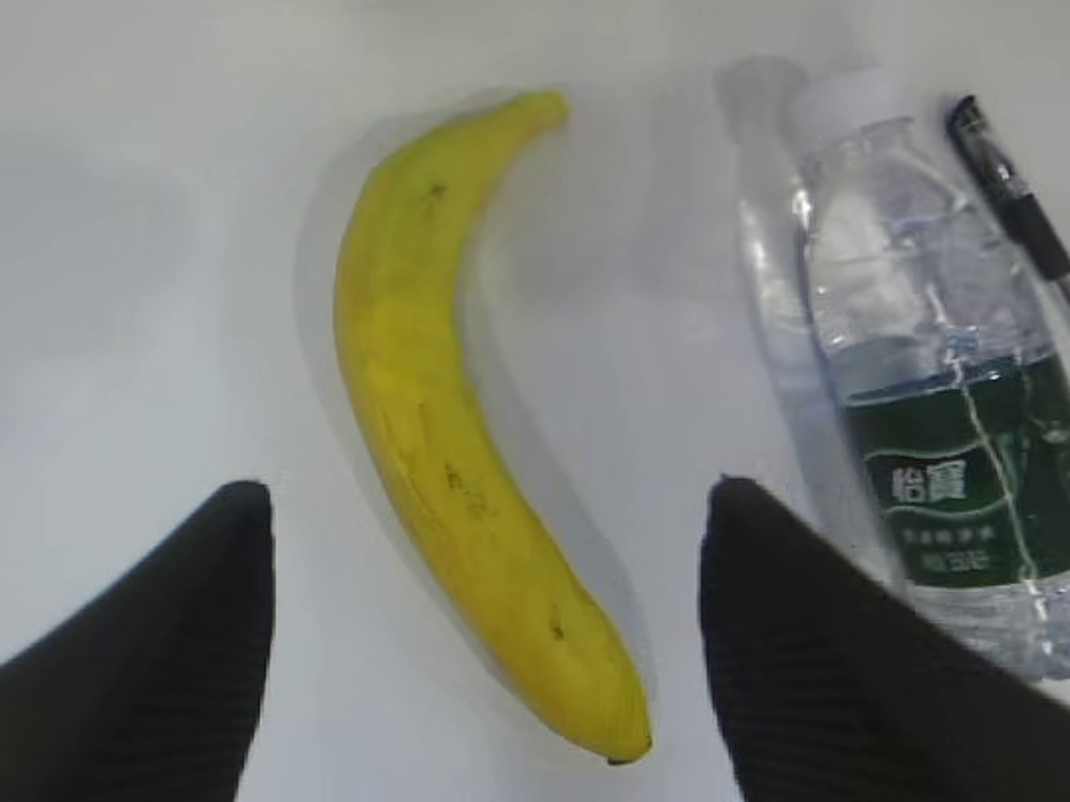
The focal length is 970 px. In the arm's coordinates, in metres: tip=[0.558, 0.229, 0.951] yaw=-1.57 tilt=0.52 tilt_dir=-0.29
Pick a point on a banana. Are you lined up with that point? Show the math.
Banana: pixel (453, 447)
Where the gripper would land: (394, 478)
Gap right in the image ≈ 0.015 m
Gap up in the image ≈ 0.008 m
Image right, in the arm's axes = (cos(yaw), sin(yaw)) = (cos(-1.57), sin(-1.57)) = (0.001, -1.000)
Image up, in the arm's axes = (-sin(yaw), cos(yaw)) = (1.000, 0.001)
Move = gap right * image right + gap up * image up = 0.015 * (0.001, -1.000) + 0.008 * (1.000, 0.001) = (0.008, -0.015) m
Goal = tip + move = (0.558, 0.229) + (0.008, -0.015) = (0.566, 0.214) m
Distance to move = sqrt(0.008^2 + (-0.015)^2) = 0.017 m
Lined up (within 0.02 m)? 0.017 < 0.02, so yes
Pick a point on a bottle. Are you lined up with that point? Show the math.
Bottle: pixel (947, 425)
Where the gripper would land: (394, 478)
Gap right in the image ≈ 0.148 m
Gap up in the image ≈ 0.015 m
Image right, in the arm's axes = (cos(yaw), sin(yaw)) = (cos(-1.57), sin(-1.57)) = (0.001, -1.000)
Image up, in the arm's axes = (-sin(yaw), cos(yaw)) = (1.000, 0.001)
Move = gap right * image right + gap up * image up = 0.148 * (0.001, -1.000) + 0.015 * (1.000, 0.001) = (0.015, -0.148) m
Goal = tip + move = (0.558, 0.229) + (0.015, -0.148) = (0.573, 0.081) m
Distance to move = sqrt(0.015^2 + (-0.148)^2) = 0.149 m
Lined up (within 0.02 m)? 0.149 >= 0.02, so no
